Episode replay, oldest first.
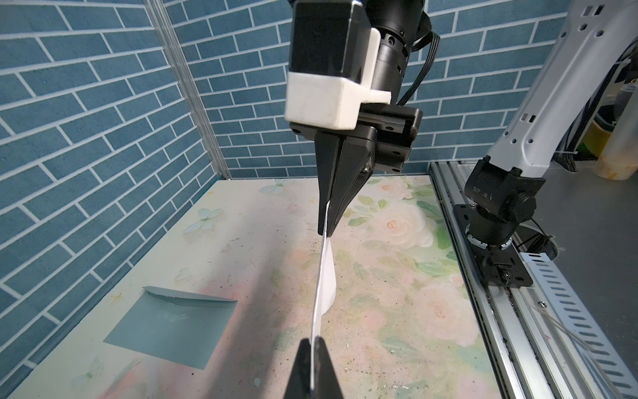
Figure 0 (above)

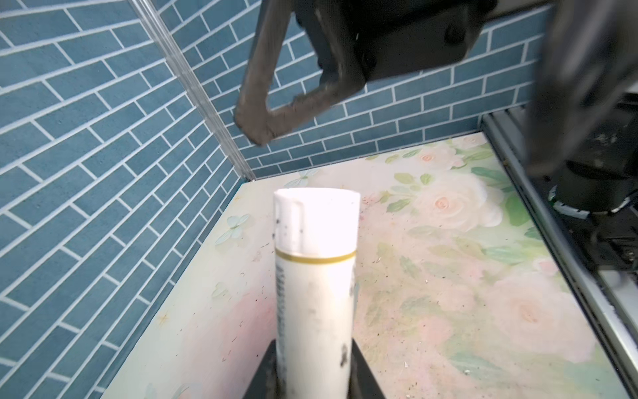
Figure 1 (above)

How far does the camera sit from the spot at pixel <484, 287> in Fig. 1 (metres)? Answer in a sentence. The camera sees the spot at pixel <484, 287> in Fig. 1 at a depth of 0.298 metres.
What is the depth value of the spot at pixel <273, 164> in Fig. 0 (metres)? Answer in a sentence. The depth of the spot at pixel <273, 164> in Fig. 0 is 0.813 metres.
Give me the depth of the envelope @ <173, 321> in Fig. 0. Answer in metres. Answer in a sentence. From the lens, the envelope @ <173, 321> in Fig. 0 is about 0.412 metres away.
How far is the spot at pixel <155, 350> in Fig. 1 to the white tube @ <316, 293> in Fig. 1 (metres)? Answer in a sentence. The white tube @ <316, 293> in Fig. 1 lies at a distance from the spot at pixel <155, 350> in Fig. 1 of about 0.536 metres.
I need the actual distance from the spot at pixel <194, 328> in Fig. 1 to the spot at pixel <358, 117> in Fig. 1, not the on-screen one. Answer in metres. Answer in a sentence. From the spot at pixel <194, 328> in Fig. 1 to the spot at pixel <358, 117> in Fig. 1 it is 0.612 metres.
